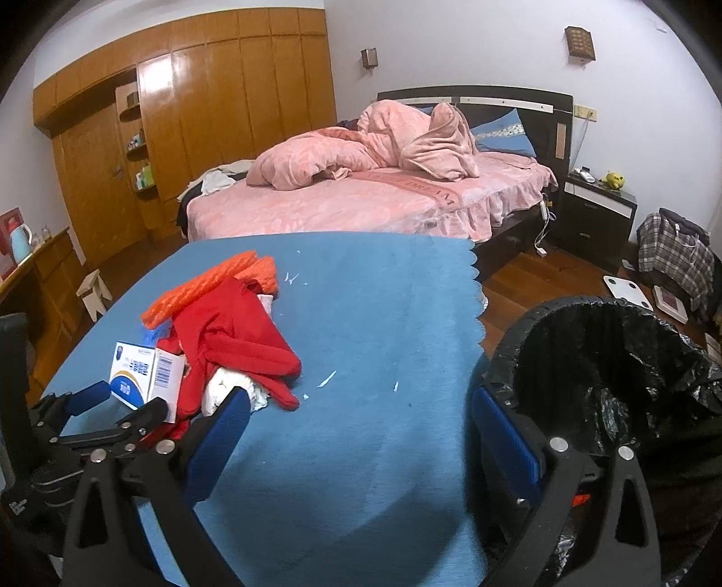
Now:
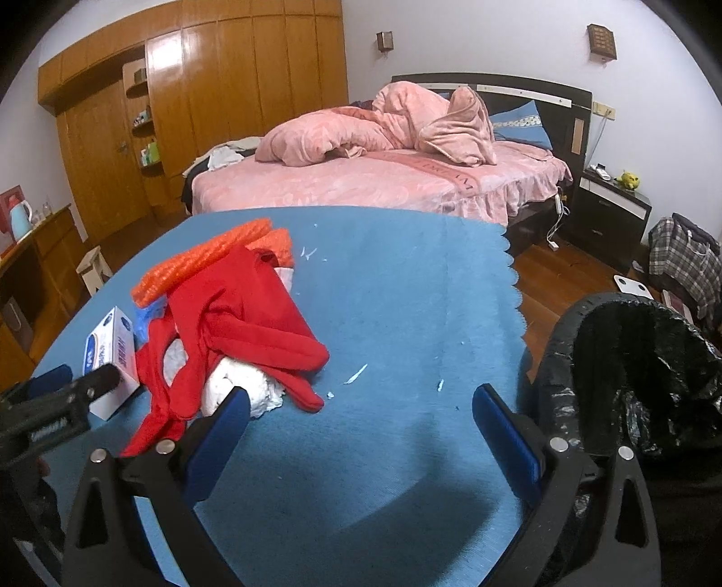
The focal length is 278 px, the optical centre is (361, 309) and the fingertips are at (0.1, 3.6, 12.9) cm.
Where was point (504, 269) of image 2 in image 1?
[468, 283]
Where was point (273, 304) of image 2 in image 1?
[256, 324]
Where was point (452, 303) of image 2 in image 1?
[413, 317]
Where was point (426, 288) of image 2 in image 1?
[391, 305]
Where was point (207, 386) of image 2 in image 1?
[206, 391]
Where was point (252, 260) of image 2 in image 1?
[239, 289]
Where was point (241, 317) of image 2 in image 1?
[232, 335]
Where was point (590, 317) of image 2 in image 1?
[543, 321]
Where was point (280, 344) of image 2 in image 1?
[261, 355]
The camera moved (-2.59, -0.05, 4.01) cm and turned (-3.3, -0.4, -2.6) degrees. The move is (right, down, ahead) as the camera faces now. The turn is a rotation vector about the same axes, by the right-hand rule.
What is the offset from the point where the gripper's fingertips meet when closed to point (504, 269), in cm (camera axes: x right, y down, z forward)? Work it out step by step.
Same point in image 1: (468, 283)
Lens distortion: too large to triangulate
Depth by eye: about 27.9 cm
Right of the camera: about 16.0 cm
Down from the camera: about -4.4 cm
Offset = (right, down, depth) - fingertips = (16.0, -4.4, 27.9) - (0.1, 3.6, 12.9) = (15.9, -8.0, 15.0) cm
Is that point where the fingertips would close? no
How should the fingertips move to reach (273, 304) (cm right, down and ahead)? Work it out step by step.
Same point in image 1: (256, 324)
Lens distortion: too large to triangulate
Depth by eye: about 16.3 cm
Right of the camera = (x - centre x) * depth / focal length = (273 - 361) * 16.3 / 278 = -5.2 cm
Down from the camera = (y - centre y) * depth / focal length = (304 - 309) * 16.3 / 278 = -0.3 cm
Offset = (right, down, depth) - fingertips = (-5.2, -0.3, 16.3) - (0.1, 3.6, 12.9) = (-5.3, -3.9, 3.4) cm
Is that point where the fingertips would close? no
